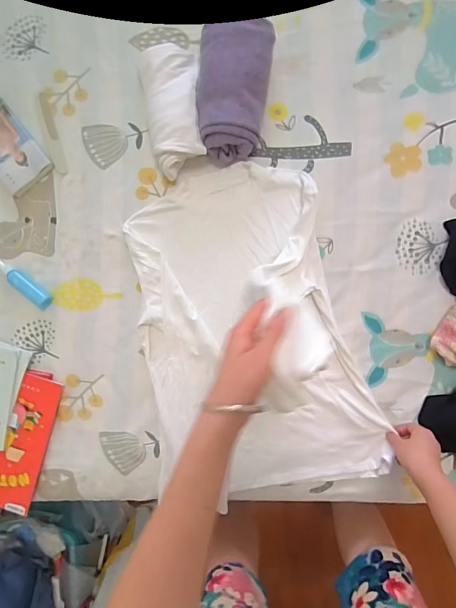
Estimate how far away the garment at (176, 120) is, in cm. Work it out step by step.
Edge pixels: (164, 43), (176, 179)
True span ≈ 23.7 cm
Span in pixels = sqrt((176 - 164)^2 + (179 - 43)^2) = 137 px
Focal length ≈ 370 px
Depth = focal length * true span / span in pixels = 370 * 23.7 / 137 = 64.0 cm
